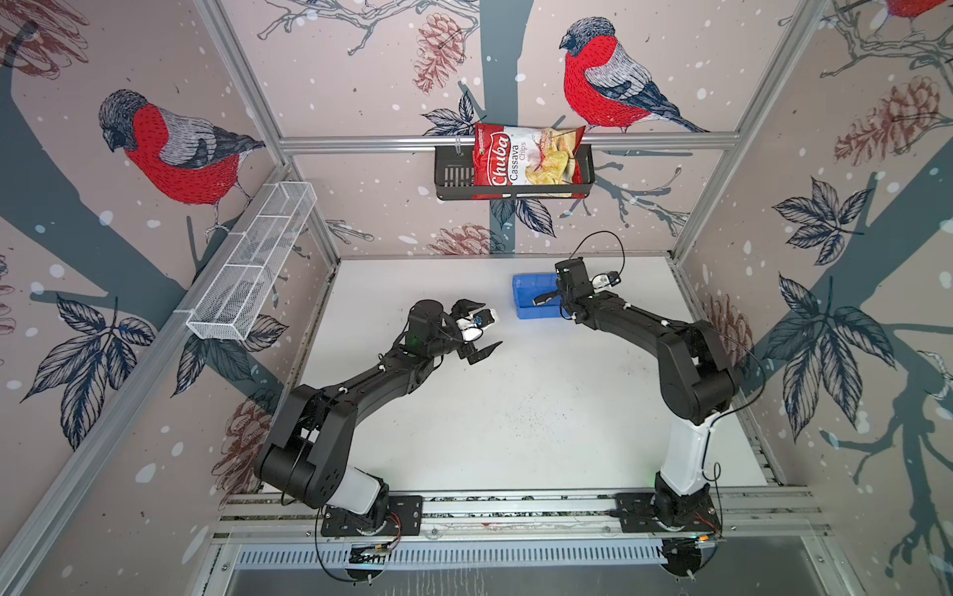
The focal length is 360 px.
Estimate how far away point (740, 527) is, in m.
0.736
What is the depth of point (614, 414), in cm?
88.5
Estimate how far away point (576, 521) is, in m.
0.742
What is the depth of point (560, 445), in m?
0.848
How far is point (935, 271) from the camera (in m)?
0.536
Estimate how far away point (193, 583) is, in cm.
68.7
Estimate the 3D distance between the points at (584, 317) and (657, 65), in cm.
62.2
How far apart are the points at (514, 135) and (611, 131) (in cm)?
28.6
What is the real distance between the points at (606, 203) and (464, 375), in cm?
68.0
